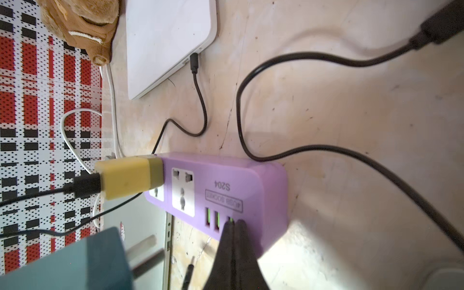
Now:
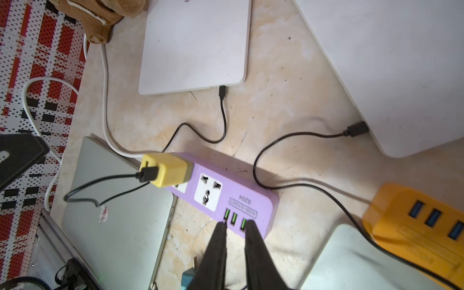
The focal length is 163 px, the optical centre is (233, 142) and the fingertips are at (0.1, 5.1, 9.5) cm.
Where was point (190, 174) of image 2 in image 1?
[161, 174]
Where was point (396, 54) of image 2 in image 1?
out of view
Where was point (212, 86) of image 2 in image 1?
[184, 60]
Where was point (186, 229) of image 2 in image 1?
[186, 251]
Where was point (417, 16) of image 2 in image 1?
out of view
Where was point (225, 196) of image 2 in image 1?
[199, 189]
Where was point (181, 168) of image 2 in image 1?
[139, 168]
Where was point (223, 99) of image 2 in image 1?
[197, 73]
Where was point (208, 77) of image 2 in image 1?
[175, 48]
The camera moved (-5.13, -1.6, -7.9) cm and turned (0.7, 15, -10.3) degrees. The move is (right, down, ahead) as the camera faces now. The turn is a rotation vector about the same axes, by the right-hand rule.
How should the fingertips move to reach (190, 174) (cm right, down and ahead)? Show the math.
In image 1: (161, 174)
Lens distortion: small
Without the rotation = (161, 174) rotated by (-0.7, -15, 10.3) degrees = (96, 162)
Shift in x = 96 - 190 = -94 px
Pixels from centre = 96 - 233 = -137 px
Depth = (focal length * move right - pixels from centre * move ahead) / shift = (163 * (-5.13) - (-137) * (-7.9)) / (-94) = (-836.19 - 1082.3) / (-94) = -1918.49 / (-94) = 20.4 cm
Right of the camera: about -5.4 cm
Down from the camera: about 3.7 cm
From the fingertips = (right, down, depth) - fingertips = (-5.4, 3.7, 20.4) - (0.1, 5.1, 9.5) = (-5.5, -1.4, 10.9) cm
Would the fingertips close on that exact spot? no
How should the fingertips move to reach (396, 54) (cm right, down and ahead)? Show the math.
In image 1: out of view, so can't triangulate
Estimated depth: about 14.7 cm
Right of the camera: about 14.9 cm
Down from the camera: about -7.5 cm
From the fingertips = (right, down, depth) - fingertips = (14.9, -7.5, 14.7) - (0.1, 5.1, 9.5) = (14.8, -12.6, 5.2) cm
Would the fingertips close on that exact spot? no
